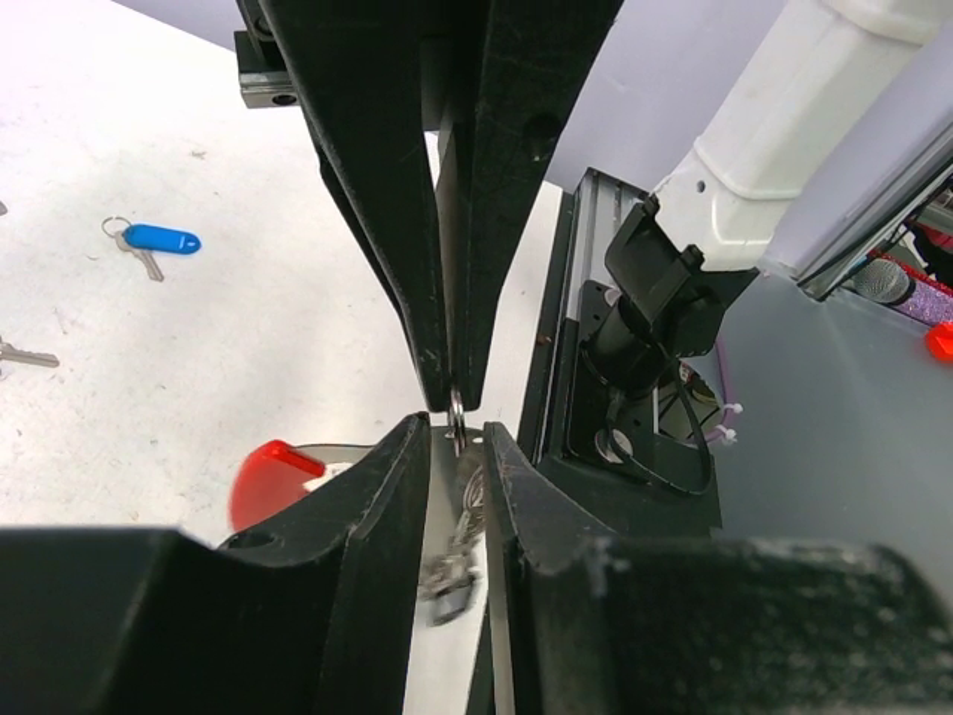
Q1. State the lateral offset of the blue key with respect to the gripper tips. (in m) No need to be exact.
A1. left 0.23 metres

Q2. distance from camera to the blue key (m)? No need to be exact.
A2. approximately 0.41 metres

